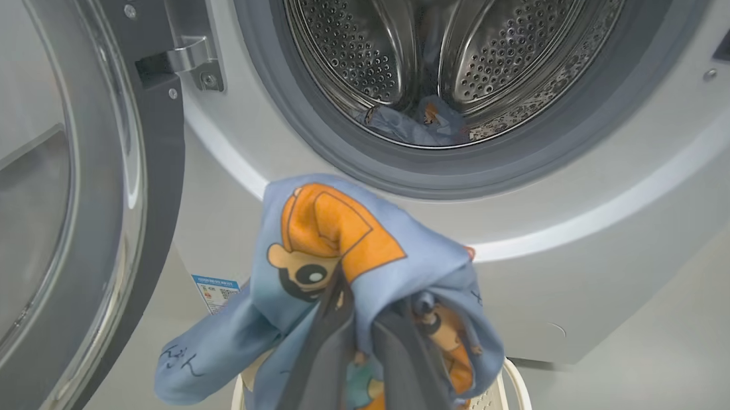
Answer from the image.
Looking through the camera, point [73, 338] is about 7 inches away.
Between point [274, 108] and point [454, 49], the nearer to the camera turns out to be point [274, 108].
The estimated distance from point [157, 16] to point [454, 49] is 19 inches.
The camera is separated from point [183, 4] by 9 inches.
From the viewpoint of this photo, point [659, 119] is 11 inches away.
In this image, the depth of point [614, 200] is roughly 12 inches.
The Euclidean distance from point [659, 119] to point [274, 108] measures 13 inches.
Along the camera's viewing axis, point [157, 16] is 8 inches out.
